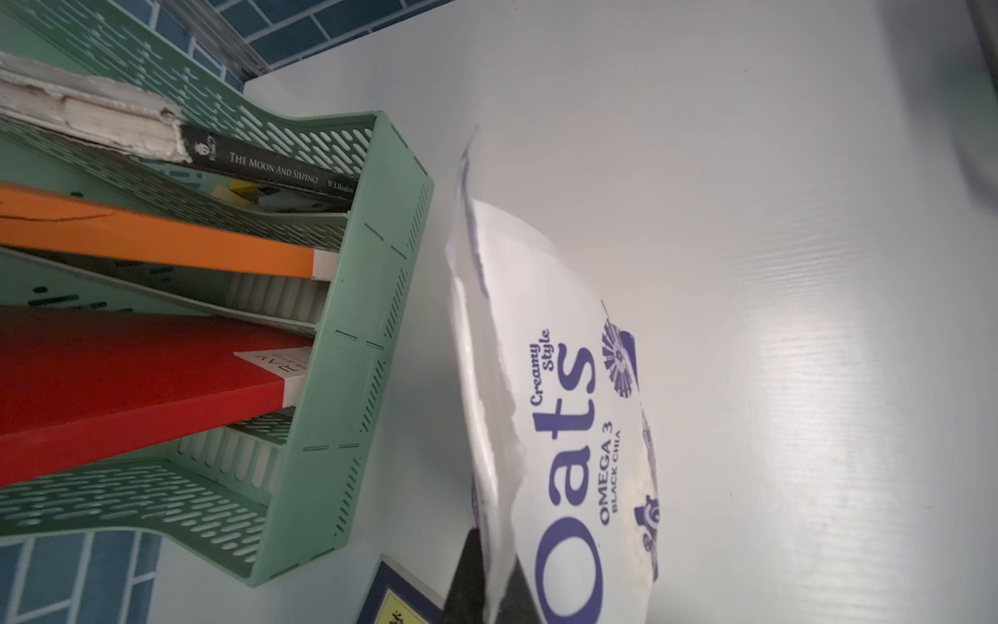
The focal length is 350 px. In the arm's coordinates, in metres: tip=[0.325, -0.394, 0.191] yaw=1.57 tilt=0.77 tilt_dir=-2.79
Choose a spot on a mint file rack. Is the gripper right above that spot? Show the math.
Mint file rack: pixel (247, 490)
Where the gripper would land: (488, 532)
Offset right in the image ≈ -0.296 m
Offset up in the image ≈ -0.025 m (measured in the arm's xy plane; from this camera angle, the point appears above the landing spot)
Image right, in the arm's axes = (cos(yaw), sin(yaw)) = (cos(1.57), sin(1.57)) = (0.001, 1.000)
Image up, in the arm's axes = (-sin(yaw), cos(yaw)) = (-1.000, 0.001)
Move = offset right * image right + offset up * image up = -0.296 * (0.001, 1.000) + (-0.025) * (-1.000, 0.001) = (0.025, -0.296) m
Target = tip + move = (0.325, -0.394) + (0.025, -0.296) = (0.350, -0.690) m
Length of the move = sqrt(0.025^2 + (-0.296)^2) = 0.297 m
Lined up (within 0.02 m)? 0.297 >= 0.02, so no
